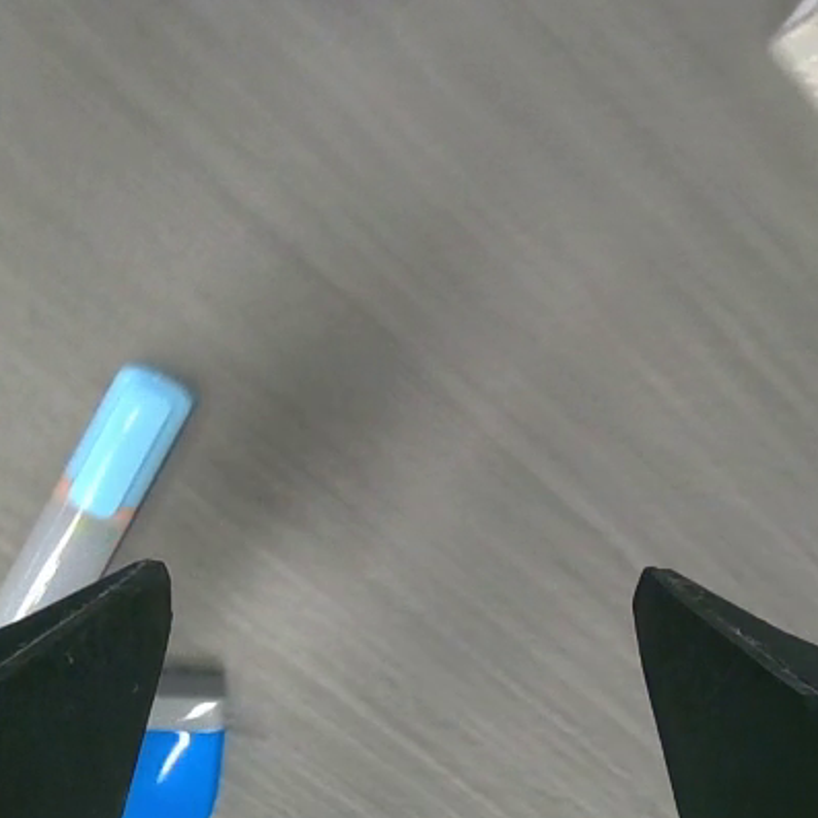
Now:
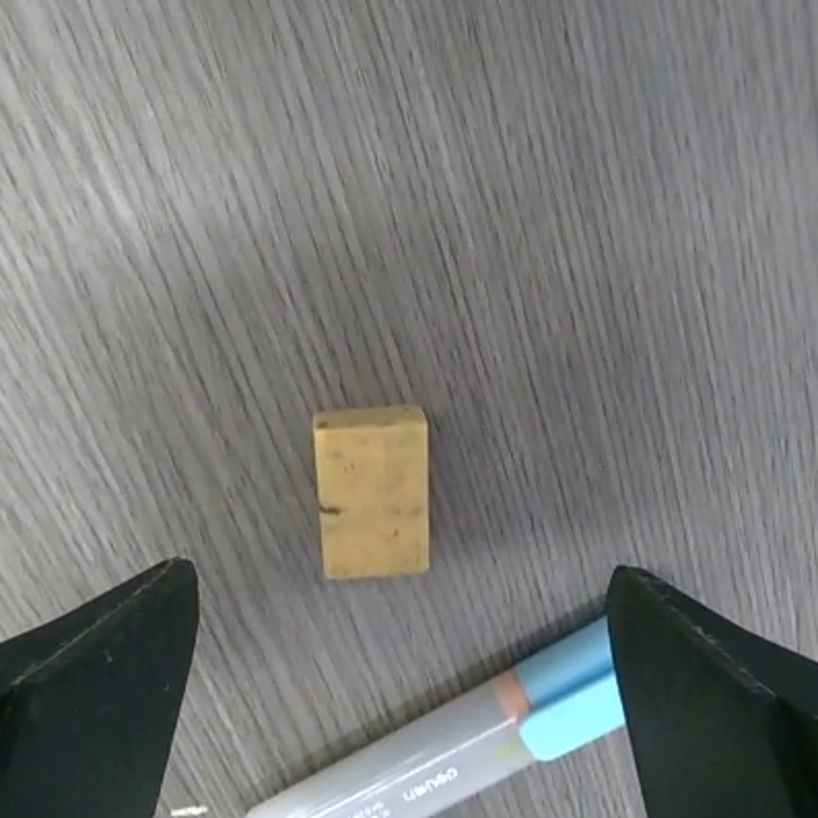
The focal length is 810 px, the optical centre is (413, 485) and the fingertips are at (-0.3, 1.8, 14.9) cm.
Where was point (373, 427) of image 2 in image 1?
out of view
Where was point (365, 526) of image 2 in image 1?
out of view
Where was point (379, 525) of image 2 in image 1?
out of view
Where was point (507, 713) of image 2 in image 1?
[62, 499]
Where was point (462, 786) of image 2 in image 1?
[70, 573]
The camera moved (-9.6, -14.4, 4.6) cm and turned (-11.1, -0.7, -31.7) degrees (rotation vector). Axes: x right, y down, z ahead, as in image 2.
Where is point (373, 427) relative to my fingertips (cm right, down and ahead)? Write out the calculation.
In image 1: out of view, so can't triangulate
Depth by eye ≈ 15.3 cm
Right of the camera = (x − centre x) × depth ÷ focal length = (373 − 413) × 15.3 ÷ 810 = -0.8 cm
Down from the camera = (y − centre y) × depth ÷ focal length = (427 − 485) × 15.3 ÷ 810 = -1.1 cm
Offset = (right, down, depth) − fingertips = (-0.8, -1.1, 15.3) − (-0.3, 1.8, 14.9) = (-0.5, -2.9, 0.4) cm
Would the fingertips close on that exact spot? no
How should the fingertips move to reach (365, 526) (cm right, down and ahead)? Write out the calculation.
In image 1: out of view, so can't triangulate
Depth by eye ≈ 16.0 cm
Right of the camera = (x − centre x) × depth ÷ focal length = (365 − 413) × 16.0 ÷ 810 = -0.9 cm
Down from the camera = (y − centre y) × depth ÷ focal length = (526 − 485) × 16.0 ÷ 810 = 0.8 cm
Offset = (right, down, depth) − fingertips = (-0.9, 0.8, 16.0) − (-0.3, 1.8, 14.9) = (-0.6, -1.0, 1.1) cm
Would the fingertips close on that exact spot? maybe
